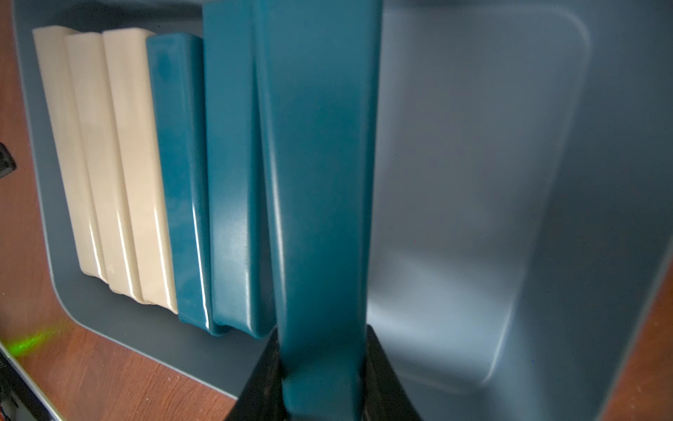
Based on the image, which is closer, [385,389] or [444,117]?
[385,389]

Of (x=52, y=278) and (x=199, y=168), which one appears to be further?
(x=52, y=278)

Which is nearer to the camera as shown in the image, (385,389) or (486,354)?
(385,389)

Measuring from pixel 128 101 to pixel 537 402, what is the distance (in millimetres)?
220

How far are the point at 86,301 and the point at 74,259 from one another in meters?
0.027

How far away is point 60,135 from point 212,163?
0.361 ft

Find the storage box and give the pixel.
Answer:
[474, 183]

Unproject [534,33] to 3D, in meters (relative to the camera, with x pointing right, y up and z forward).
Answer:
(0.078, 0.065, 0.096)

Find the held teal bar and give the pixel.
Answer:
(320, 183)

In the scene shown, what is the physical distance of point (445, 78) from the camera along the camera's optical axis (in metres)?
0.107

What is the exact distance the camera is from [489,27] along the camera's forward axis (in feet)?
0.326

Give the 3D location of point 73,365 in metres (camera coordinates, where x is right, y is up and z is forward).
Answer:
(-0.279, -0.153, 0.242)

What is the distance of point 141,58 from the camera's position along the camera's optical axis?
0.106 meters

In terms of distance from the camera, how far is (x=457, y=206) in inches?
4.52

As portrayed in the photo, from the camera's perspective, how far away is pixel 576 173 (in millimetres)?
100

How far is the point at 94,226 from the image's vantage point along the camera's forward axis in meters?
0.141

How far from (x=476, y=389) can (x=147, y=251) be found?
19.1cm

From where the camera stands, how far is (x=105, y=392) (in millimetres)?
233

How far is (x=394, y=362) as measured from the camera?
5.40 inches
